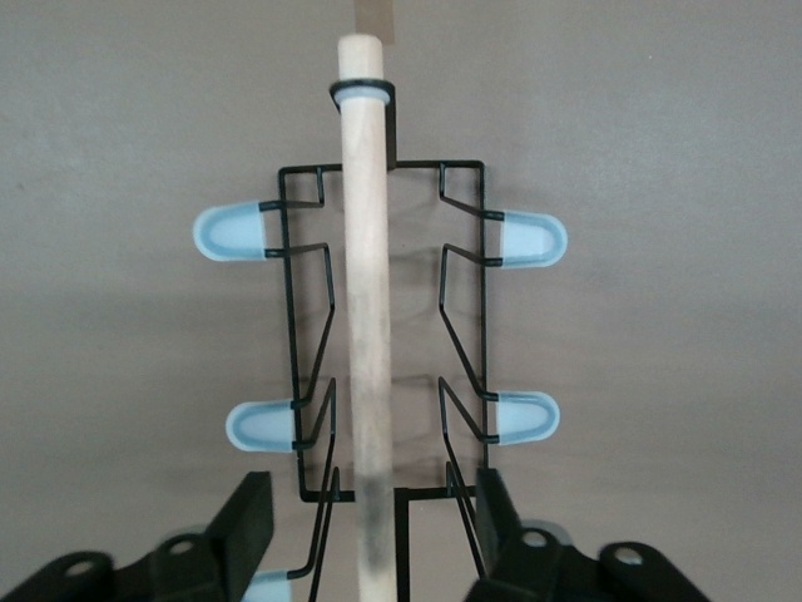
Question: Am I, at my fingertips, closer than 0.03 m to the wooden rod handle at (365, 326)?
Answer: No.

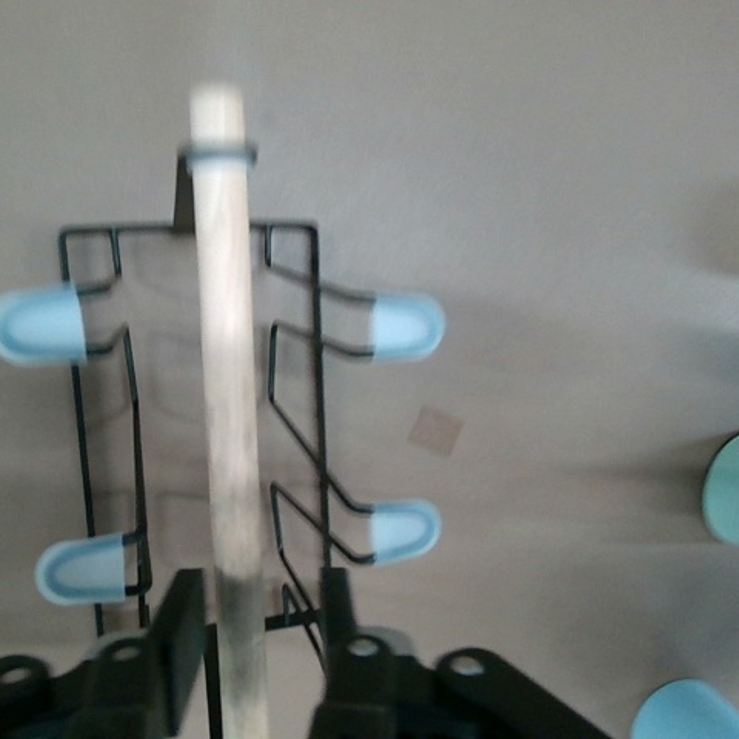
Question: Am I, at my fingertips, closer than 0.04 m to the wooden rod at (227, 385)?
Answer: No.

